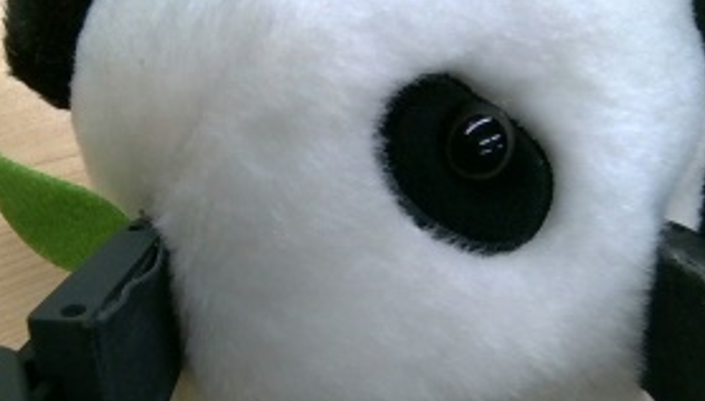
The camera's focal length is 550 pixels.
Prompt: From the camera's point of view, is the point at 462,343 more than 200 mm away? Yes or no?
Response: no

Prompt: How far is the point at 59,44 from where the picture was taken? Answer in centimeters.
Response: 10.8 cm

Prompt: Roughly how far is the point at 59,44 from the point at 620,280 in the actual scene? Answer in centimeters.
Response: 10.8 cm

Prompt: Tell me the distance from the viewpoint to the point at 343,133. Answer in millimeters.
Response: 75 mm

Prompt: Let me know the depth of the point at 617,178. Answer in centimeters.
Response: 7.7 cm

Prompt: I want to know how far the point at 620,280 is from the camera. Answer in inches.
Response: 2.9 in

